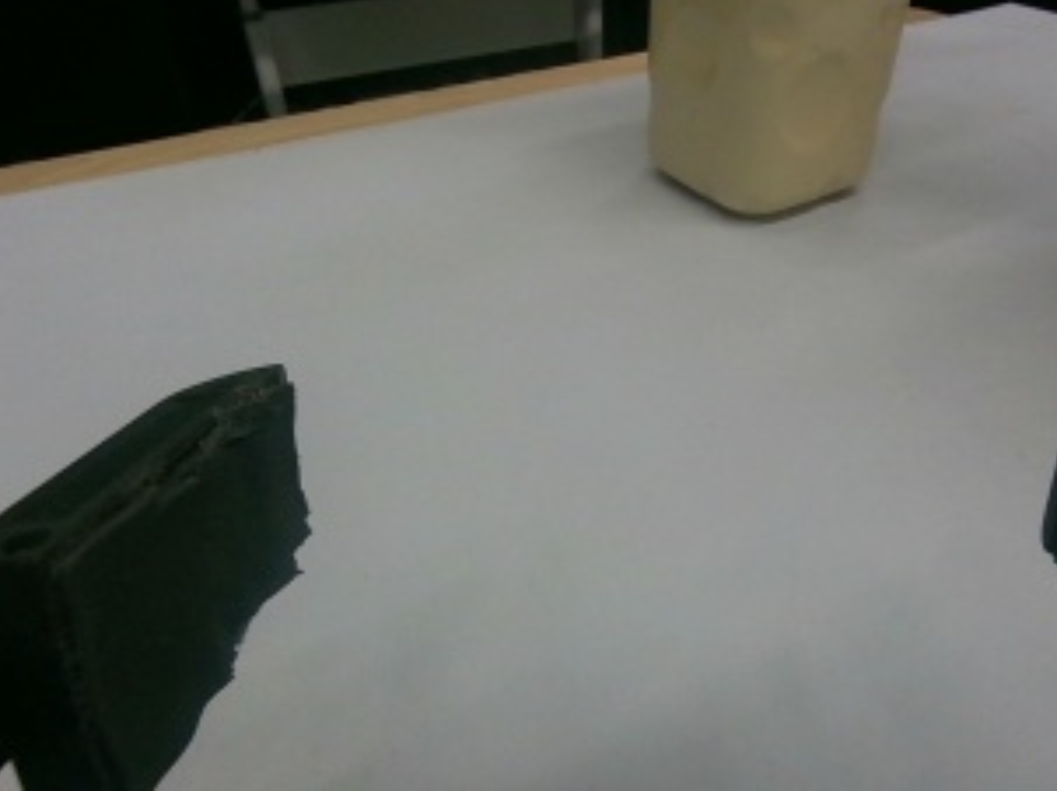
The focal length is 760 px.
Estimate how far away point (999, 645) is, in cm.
17.1
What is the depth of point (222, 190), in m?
0.35
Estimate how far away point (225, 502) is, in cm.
7.4
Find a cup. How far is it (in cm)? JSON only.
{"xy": [778, 68], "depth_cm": 28.0}
